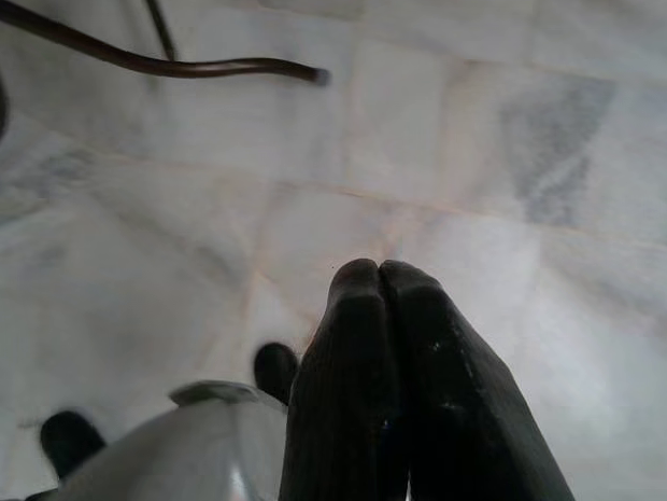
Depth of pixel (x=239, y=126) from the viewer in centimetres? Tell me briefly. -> About 73.2 centimeters.
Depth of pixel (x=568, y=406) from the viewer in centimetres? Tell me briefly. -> About 62.0 centimeters.
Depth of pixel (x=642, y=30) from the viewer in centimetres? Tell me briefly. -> About 77.4 centimeters.
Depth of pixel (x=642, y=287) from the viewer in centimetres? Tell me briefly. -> About 63.7 centimeters.
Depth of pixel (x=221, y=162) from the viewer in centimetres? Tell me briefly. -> About 71.7 centimeters.
